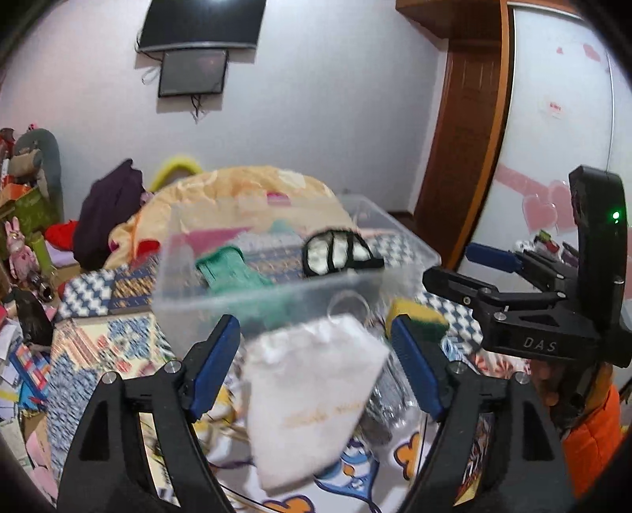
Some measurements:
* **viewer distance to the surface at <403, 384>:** 16.0 cm.
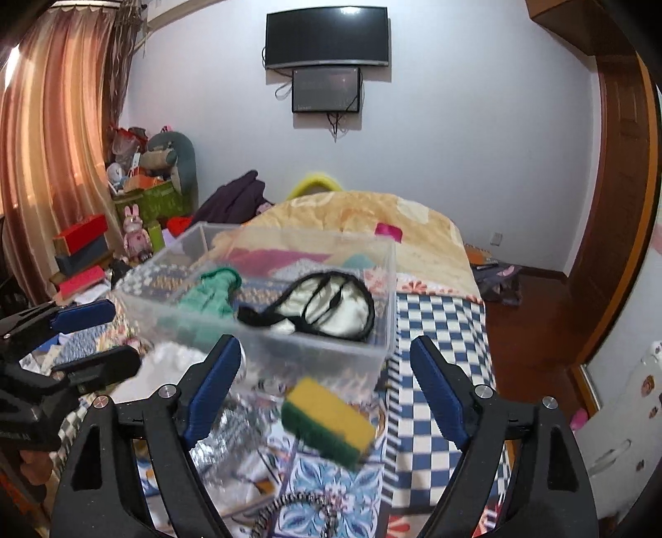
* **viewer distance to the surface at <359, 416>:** 15.4 cm.
